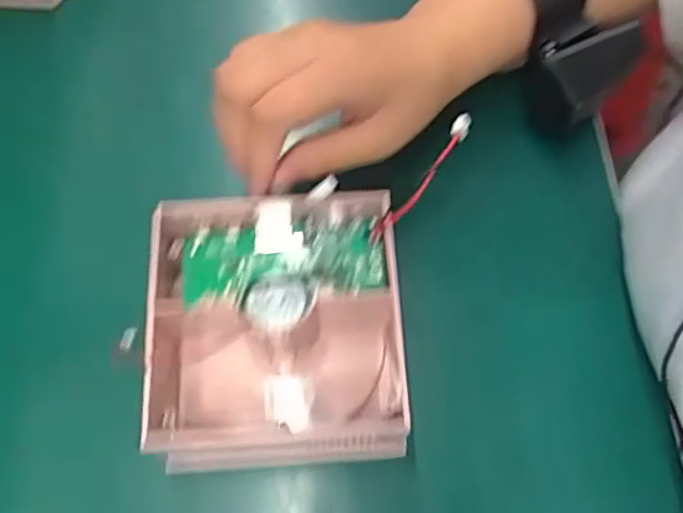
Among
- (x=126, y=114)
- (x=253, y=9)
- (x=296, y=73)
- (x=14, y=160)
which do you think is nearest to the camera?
(x=296, y=73)

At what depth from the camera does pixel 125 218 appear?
2.703ft

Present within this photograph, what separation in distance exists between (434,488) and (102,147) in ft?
1.960

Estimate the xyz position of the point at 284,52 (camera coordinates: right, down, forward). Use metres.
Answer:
(-0.024, -0.087, 0.292)

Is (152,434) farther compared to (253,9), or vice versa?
(253,9)

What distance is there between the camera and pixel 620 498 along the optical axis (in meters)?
0.290

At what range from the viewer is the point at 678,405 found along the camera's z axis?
26.5cm

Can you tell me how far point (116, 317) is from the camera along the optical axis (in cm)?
89.2

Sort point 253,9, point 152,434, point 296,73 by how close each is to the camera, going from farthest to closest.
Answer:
point 253,9 → point 296,73 → point 152,434

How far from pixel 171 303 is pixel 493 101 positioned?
191 mm

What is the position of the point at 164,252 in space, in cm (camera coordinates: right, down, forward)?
(-7.9, -0.2, 30.9)

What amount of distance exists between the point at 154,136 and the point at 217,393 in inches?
21.44

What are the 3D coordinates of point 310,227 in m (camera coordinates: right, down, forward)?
(-0.014, -0.013, 0.305)

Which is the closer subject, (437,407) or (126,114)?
(437,407)

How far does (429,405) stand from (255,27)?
0.392 meters

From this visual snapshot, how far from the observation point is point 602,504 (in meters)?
0.291

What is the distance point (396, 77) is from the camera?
298 millimetres

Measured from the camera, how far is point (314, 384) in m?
0.298

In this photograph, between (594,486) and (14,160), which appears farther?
(14,160)

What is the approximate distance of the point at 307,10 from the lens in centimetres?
59.1

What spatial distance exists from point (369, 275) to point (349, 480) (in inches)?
3.53

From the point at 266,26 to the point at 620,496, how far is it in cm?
45.7

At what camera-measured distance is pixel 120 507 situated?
0.900 meters
